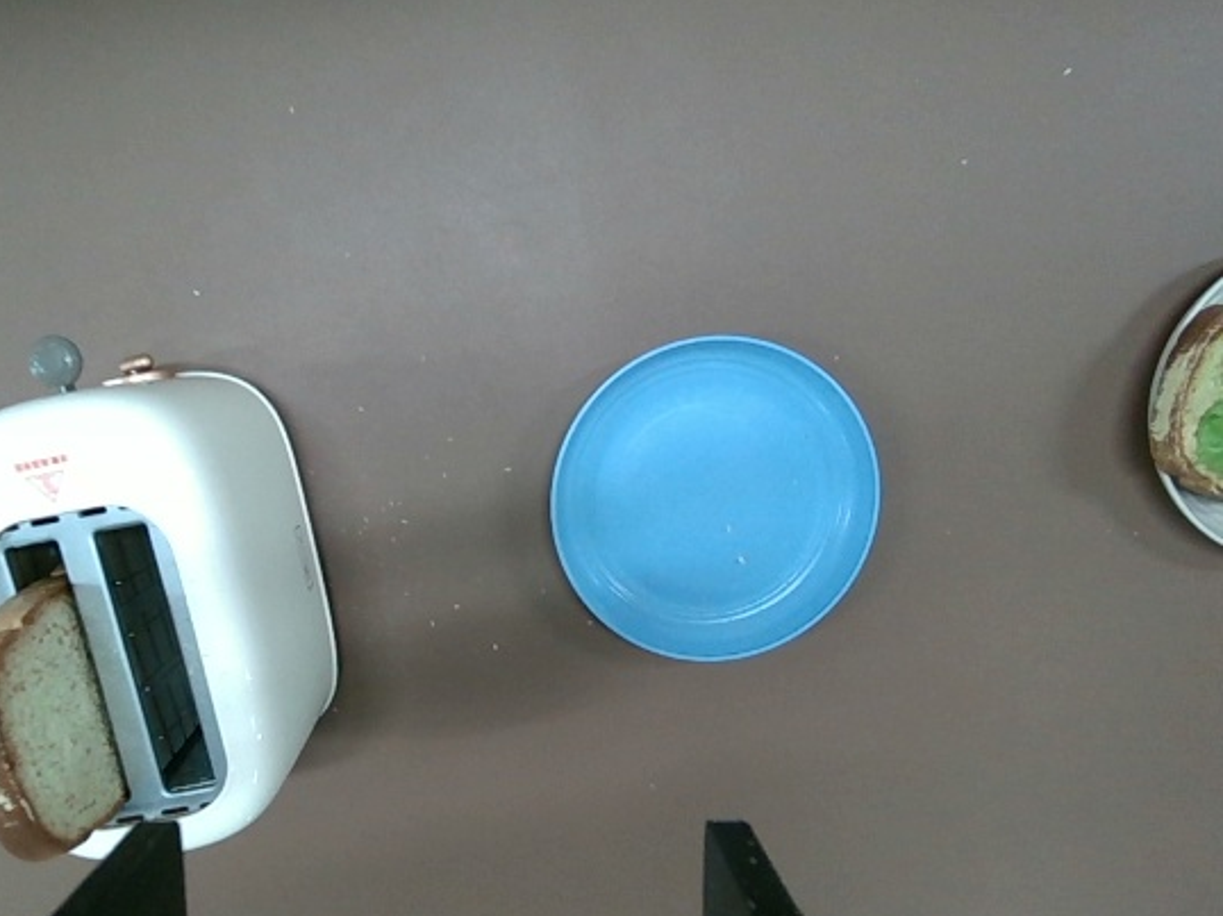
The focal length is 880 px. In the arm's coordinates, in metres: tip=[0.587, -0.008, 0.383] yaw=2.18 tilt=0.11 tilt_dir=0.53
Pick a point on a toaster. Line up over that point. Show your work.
Toaster: at (148, 485)
Where the gripper would land: (491, 478)
Offset right in the picture ≈ -0.146 m
Offset up in the picture ≈ 0.029 m
Picture right, in the arm's axes = (cos(yaw), sin(yaw)) = (cos(2.18), sin(2.18)) = (-0.572, 0.820)
Picture up, in the arm's axes = (-sin(yaw), cos(yaw)) = (-0.820, -0.572)
Move = offset right × picture right + offset up × picture up = -0.146 × (-0.572, 0.820) + 0.029 × (-0.820, -0.572) = (0.060, -0.136) m
Target = tip + move = (0.587, -0.008) + (0.060, -0.136) = (0.647, -0.144) m
Distance to move = √(0.060² + (-0.136)²) = 0.149 m
Lined up to begin with (within 0.02 m)? 0.149 ≥ 0.02, so no
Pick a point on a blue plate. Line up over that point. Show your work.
Blue plate: at (714, 485)
Where the gripper would land: (491, 478)
Offset right in the picture ≈ 0.138 m
Offset up in the picture ≈ -0.006 m
Picture right, in the arm's axes = (cos(yaw), sin(yaw)) = (cos(2.18), sin(2.18)) = (-0.572, 0.820)
Picture up, in the arm's axes = (-sin(yaw), cos(yaw)) = (-0.820, -0.572)
Move = offset right × picture right + offset up × picture up = 0.138 × (-0.572, 0.820) + (-0.006) × (-0.820, -0.572) = (-0.074, 0.117) m
Target = tip + move = (0.587, -0.008) + (-0.074, 0.117) = (0.513, 0.109) m
Distance to move = √((-0.074)² + 0.117²) = 0.138 m
Lined up to begin with (within 0.02 m)? 0.138 ≥ 0.02, so no
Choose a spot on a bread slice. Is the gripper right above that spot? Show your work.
Bread slice: at (23, 689)
Where the gripper would land: (491, 478)
Offset right in the picture ≈ -0.185 m
Offset up in the picture ≈ -0.047 m
Picture right, in the arm's axes = (cos(yaw), sin(yaw)) = (cos(2.18), sin(2.18)) = (-0.572, 0.820)
Picture up, in the arm's axes = (-sin(yaw), cos(yaw)) = (-0.820, -0.572)
Move = offset right × picture right + offset up × picture up = -0.185 × (-0.572, 0.820) + (-0.047) × (-0.820, -0.572) = (0.144, -0.125) m
Target = tip + move = (0.587, -0.008) + (0.144, -0.125) = (0.731, -0.133) m
Distance to move = √(0.144² + (-0.125)²) = 0.191 m
Lined up (within 0.02 m)? 0.191 ≥ 0.02, so no
